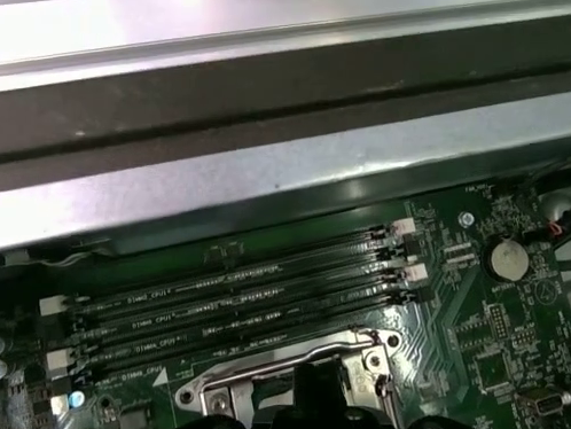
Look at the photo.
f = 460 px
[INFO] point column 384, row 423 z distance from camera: 10.9 cm
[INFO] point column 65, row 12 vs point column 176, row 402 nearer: Point column 176, row 402
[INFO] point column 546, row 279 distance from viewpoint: 22.7 cm
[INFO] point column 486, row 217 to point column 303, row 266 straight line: 9.8 cm
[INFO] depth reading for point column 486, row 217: 22.7 cm
